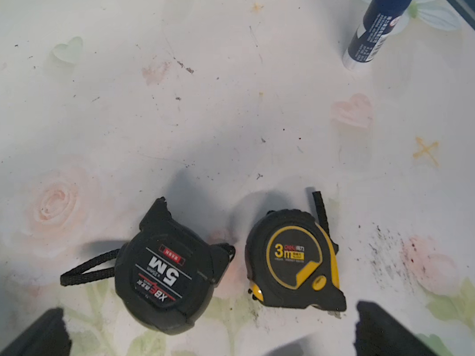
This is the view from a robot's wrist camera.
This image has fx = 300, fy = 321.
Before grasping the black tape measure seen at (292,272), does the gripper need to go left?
no
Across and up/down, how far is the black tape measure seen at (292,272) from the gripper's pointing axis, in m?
0.059 metres right, 0.075 metres down
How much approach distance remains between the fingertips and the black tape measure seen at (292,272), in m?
0.085 metres
